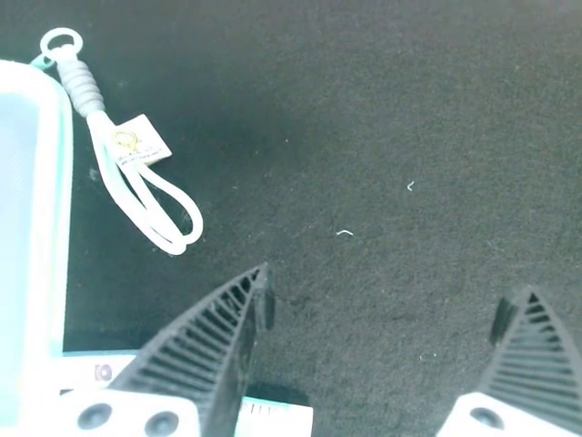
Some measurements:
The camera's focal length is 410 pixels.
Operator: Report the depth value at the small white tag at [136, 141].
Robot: 24.6 centimeters
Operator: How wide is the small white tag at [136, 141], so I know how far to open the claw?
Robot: 2.8 centimeters
